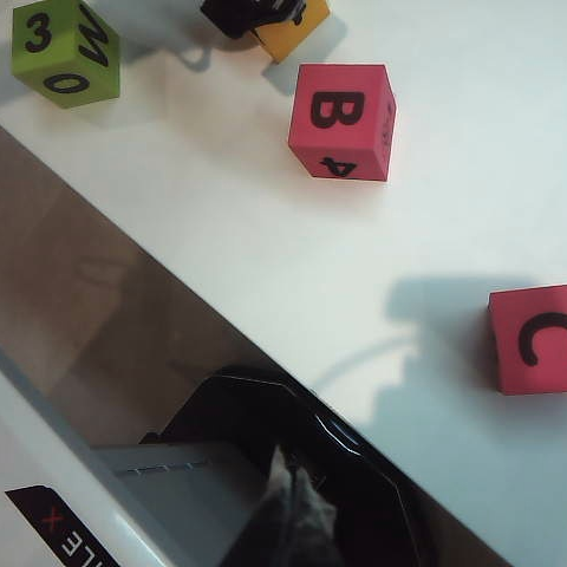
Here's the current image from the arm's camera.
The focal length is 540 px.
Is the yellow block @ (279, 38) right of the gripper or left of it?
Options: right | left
left
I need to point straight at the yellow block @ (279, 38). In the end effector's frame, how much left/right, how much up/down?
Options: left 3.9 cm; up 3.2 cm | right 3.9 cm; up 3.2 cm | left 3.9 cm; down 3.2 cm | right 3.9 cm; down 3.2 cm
left 3.9 cm; up 3.2 cm
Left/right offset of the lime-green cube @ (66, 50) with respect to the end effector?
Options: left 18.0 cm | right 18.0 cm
left 18.0 cm
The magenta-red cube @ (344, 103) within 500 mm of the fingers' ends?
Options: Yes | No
Yes
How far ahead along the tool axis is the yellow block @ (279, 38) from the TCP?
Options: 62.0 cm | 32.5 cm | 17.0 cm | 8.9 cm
32.5 cm
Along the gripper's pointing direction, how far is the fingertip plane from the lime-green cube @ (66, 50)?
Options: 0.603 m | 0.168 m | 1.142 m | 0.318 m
0.318 m
